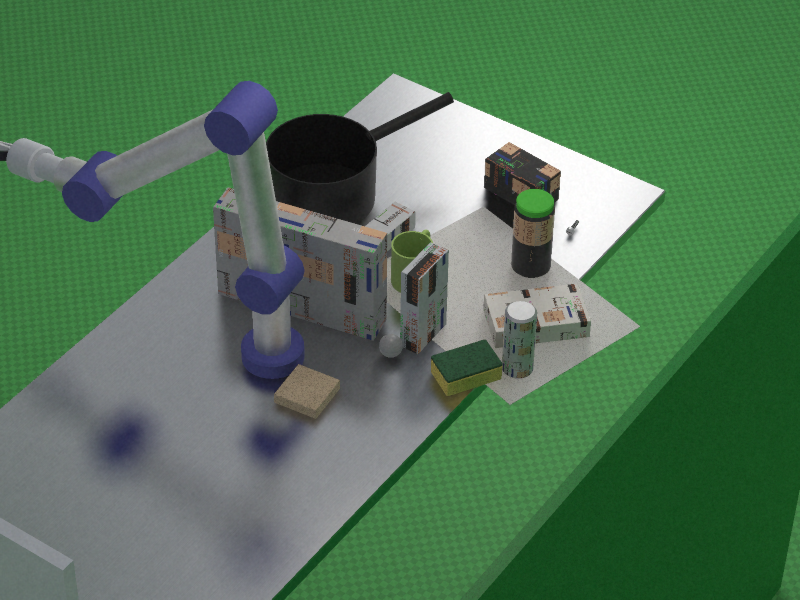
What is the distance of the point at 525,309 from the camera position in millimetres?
3636

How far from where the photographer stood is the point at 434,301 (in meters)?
3.720

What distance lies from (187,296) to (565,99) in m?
2.092

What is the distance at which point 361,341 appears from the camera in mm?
3771

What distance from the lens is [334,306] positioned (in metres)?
3.756

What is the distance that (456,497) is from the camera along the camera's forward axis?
4.704m

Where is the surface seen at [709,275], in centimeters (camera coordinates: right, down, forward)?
(72.6, -5.8, 522.8)

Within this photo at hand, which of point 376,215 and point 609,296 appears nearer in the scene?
point 376,215

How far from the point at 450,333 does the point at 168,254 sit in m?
1.613

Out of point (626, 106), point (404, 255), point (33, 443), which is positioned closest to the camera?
point (33, 443)

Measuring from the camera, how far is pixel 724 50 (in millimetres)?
5880

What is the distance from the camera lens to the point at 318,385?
3.663 meters

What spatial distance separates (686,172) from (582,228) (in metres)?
1.572

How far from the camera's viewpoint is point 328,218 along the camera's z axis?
12.139ft

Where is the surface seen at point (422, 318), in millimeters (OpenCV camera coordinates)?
(37, 31, 3704)

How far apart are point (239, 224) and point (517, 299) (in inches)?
19.31

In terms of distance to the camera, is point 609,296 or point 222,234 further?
point 609,296

